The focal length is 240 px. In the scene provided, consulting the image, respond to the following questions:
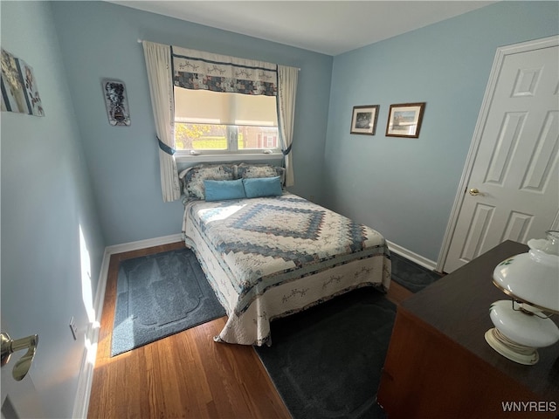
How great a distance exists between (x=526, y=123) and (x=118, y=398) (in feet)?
11.2

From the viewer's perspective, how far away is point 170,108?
8.48 feet

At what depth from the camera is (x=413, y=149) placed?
8.75ft

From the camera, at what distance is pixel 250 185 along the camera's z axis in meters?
2.95

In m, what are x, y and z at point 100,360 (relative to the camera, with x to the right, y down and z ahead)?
(-1.15, 0.97, 1.52)

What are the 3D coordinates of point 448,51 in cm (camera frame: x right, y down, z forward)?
(161, -151, 225)

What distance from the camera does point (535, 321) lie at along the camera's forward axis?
72 cm

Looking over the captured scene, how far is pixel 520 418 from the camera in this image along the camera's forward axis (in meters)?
0.71

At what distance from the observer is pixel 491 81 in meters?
2.02

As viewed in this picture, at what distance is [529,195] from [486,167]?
382mm

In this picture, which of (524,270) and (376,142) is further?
(376,142)

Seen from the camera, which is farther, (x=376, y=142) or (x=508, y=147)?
(x=376, y=142)

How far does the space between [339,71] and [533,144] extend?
242cm

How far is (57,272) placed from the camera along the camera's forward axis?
3.85 feet

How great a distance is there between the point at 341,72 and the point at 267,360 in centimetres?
361

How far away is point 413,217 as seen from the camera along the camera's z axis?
279 cm

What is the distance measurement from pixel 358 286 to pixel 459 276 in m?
0.95

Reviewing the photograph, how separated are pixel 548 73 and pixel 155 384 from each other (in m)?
3.42

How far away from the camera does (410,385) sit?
1042 mm

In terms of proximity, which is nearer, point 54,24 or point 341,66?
point 54,24

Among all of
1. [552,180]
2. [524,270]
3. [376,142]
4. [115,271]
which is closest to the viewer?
[524,270]

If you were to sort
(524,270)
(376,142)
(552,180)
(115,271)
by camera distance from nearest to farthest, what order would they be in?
(524,270) → (552,180) → (115,271) → (376,142)

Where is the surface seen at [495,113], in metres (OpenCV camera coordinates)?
(1.85, -0.83, 2.03)
